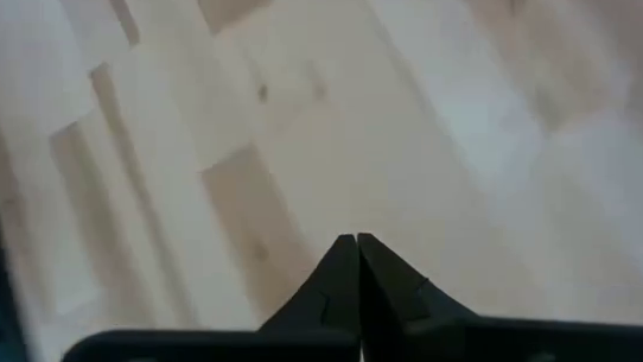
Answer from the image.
Q1. So how far away from us is the spot at [570, 27] in this picture (inches)? Round it. Tell me briefly.
A1. 8 inches, roughly.

Q2. So how far away from us is the spot at [126, 135] in this picture (inches)? Round it. Tell me briefly.
A2. 10 inches, roughly.

Q3. So how far away from us is the spot at [481, 99] in this picture (inches)? Round it. Tell me briefly.
A3. 8 inches, roughly.

Q4. So how far away from us is the spot at [217, 197] in this picture (inches)? Round it. Tell me briefly.
A4. 9 inches, roughly.

